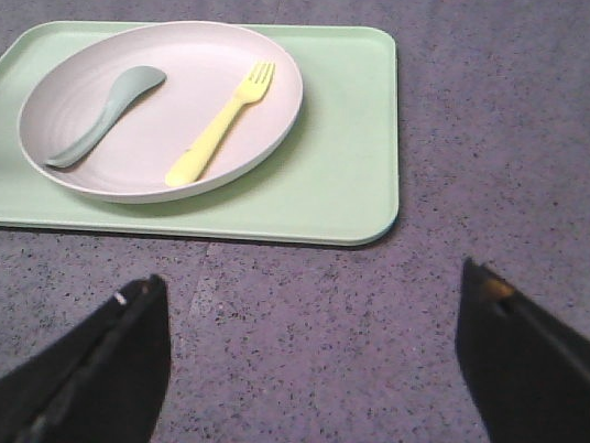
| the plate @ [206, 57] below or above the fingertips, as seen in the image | Above. |
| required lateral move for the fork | Left. |
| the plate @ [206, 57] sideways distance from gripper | Left: 9.4 cm. |
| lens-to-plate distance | 51.4 cm. |
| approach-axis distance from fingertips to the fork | 28.0 cm. |
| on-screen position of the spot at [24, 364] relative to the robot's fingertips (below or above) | Below. |
